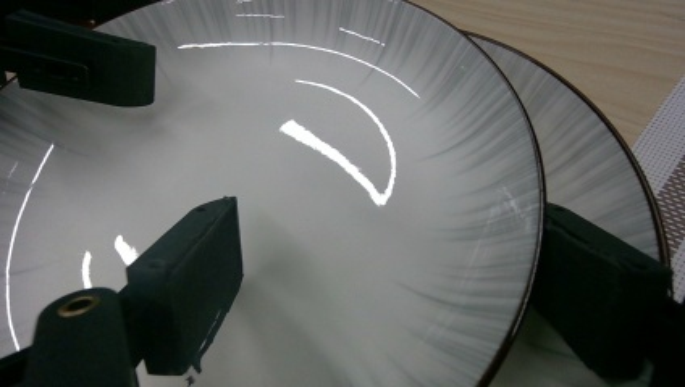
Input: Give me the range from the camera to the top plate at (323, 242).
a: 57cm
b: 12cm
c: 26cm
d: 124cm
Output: b
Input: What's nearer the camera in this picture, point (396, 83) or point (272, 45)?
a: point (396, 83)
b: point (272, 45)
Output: a
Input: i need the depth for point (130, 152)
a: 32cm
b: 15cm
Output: b
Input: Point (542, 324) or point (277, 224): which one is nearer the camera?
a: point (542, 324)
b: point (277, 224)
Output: a
